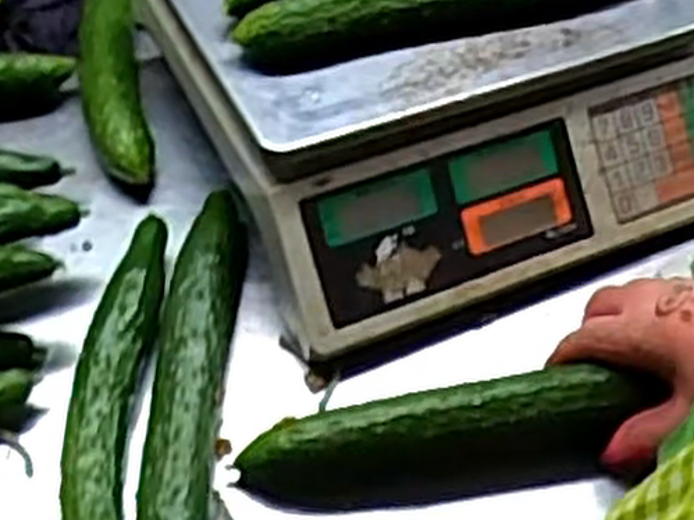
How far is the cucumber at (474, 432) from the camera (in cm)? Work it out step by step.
Edge pixels: (236, 470), (661, 394)
True size ≈ 22.4 cm
Apparent size = √((661 - 236)² + (470 - 394)²) = 432 px
Focal length ≈ 1080 px
Distance = focal length · true size / apparent size = 1080 · 22.4 / 432 = 56.0 cm
